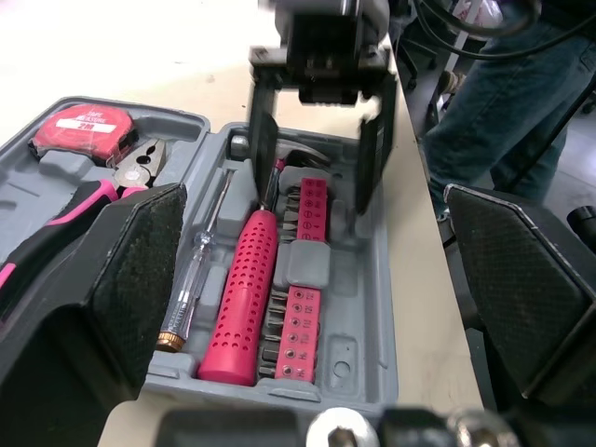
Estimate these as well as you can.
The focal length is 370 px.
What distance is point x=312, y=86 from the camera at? 22.7 centimeters
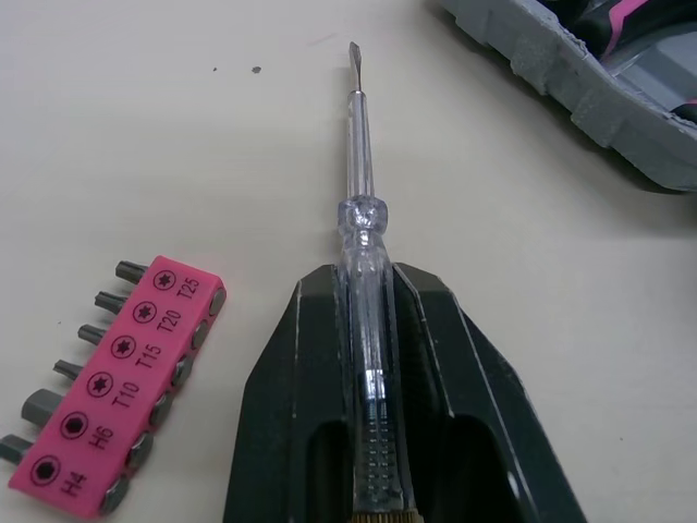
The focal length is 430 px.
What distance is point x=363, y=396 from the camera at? 7.9 centimeters
